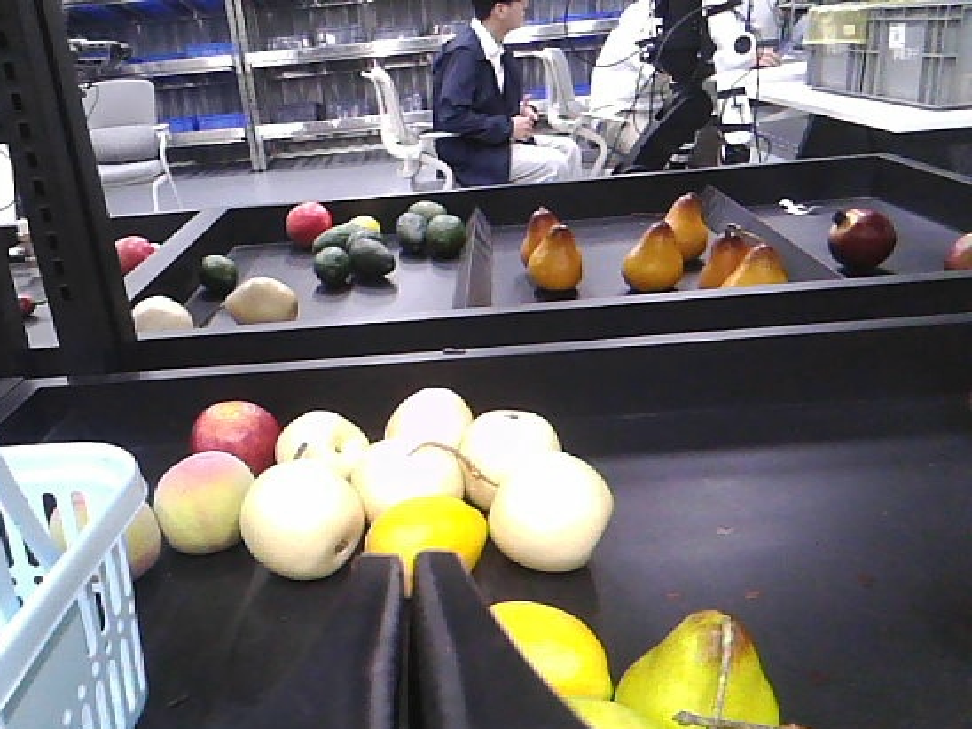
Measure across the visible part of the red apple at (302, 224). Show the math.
Real size ≈ 8.0 cm
Edge pixels: (290, 238), (322, 205)
Size in the image = √((322 - 290)² + (238 - 205)²) = 46 px
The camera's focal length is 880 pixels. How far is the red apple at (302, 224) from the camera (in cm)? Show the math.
Distance = focal length · real size / size in the image = 880 · 8.0 / 46 = 153.0 cm
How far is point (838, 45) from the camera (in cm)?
235.4
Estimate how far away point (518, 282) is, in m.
1.25
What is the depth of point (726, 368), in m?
0.81
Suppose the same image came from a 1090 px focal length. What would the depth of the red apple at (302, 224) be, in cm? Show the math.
Distance = focal length · real size / size in the image = 1090 · 8.0 / 46 = 189.6 cm
